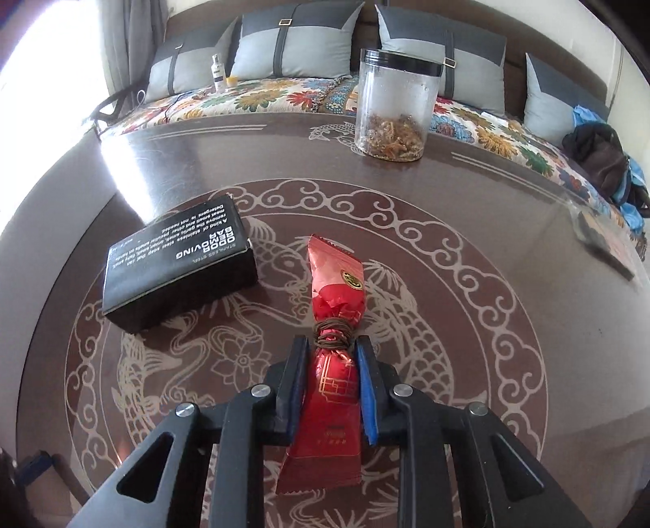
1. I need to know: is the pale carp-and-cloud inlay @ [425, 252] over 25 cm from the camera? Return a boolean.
false
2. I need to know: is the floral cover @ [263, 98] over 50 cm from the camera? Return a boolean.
true
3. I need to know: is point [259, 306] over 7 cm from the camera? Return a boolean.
true
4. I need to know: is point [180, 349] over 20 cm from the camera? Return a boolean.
false
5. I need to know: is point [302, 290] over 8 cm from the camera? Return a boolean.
true
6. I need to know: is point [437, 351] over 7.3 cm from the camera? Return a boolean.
true
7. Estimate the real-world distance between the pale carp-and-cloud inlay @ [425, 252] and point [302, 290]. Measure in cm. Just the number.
9.2
